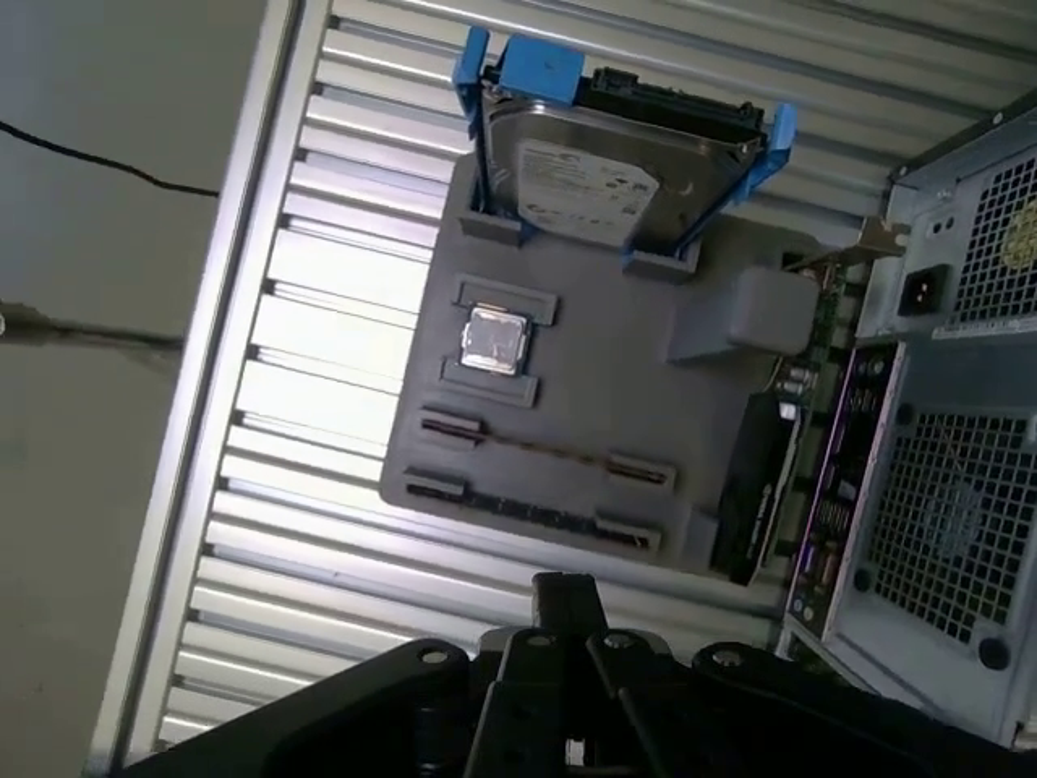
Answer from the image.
Question: What does the small square chip measure across in centimeters?
Answer: 3.6 cm

Question: How far does the ram lie from the point of view of this shot in centimeters?
Answer: 36.3 cm

Question: From this vantage point, how far off is the small square chip in centimeters?
Answer: 35.2 cm

